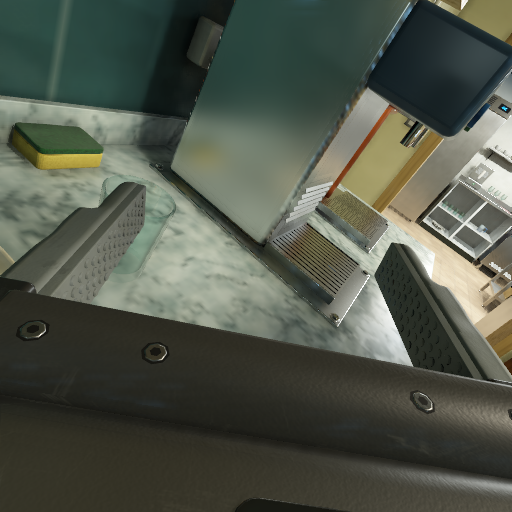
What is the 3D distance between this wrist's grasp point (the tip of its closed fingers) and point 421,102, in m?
0.340

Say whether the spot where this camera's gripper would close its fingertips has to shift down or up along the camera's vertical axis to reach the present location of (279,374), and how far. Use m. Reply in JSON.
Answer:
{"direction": "down", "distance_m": 0.032}

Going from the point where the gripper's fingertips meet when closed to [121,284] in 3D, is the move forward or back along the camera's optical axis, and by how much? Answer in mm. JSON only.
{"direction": "forward", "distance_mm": 208}

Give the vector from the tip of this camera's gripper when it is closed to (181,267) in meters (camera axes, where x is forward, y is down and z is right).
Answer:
(0.277, 0.025, -0.101)

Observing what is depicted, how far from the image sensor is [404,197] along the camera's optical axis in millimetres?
5355

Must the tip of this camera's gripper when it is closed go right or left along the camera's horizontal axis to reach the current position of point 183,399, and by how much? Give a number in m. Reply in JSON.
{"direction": "left", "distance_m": 0.017}

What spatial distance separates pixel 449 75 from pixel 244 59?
265mm

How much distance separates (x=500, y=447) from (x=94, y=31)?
0.574m

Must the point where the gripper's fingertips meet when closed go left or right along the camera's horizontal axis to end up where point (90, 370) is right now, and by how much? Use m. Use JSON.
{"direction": "left", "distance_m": 0.032}

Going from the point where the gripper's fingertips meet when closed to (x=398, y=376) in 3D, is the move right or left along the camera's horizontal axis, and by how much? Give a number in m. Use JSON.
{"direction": "right", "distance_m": 0.023}

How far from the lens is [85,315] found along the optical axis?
6.2cm

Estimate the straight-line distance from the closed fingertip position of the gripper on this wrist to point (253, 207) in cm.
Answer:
38.3

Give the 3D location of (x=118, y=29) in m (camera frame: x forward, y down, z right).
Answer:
(0.469, -0.319, -0.194)

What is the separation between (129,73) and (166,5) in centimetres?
11.3

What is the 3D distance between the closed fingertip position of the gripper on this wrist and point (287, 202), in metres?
0.359

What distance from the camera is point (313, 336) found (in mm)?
455

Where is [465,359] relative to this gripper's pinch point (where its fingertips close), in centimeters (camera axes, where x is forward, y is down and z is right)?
(-5.6, 4.0, 5.5)

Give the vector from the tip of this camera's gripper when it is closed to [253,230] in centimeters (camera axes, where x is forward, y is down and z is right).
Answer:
(38.9, -3.1, -0.9)

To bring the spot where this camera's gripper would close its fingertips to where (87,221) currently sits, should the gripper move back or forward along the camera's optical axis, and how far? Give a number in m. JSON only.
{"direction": "back", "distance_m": 0.044}

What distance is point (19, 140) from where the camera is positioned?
0.435 metres
